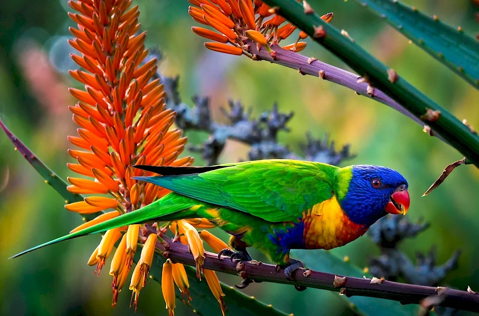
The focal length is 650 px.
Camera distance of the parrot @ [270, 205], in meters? The camera sees the parrot @ [270, 205] at a depth of 0.450 meters.
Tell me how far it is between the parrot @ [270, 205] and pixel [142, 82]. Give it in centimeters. From the parrot @ [270, 205] to pixel [142, 82] it is 13.0 centimeters.
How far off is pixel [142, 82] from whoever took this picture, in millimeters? Along the camera's viewing axis, pixel [142, 82] is 382 millimeters out.
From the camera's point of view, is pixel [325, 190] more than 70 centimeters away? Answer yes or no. no
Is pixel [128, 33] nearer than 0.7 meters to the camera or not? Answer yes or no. yes
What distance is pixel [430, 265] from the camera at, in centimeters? The camera sees pixel [430, 265] at a depth of 60.5 centimeters.
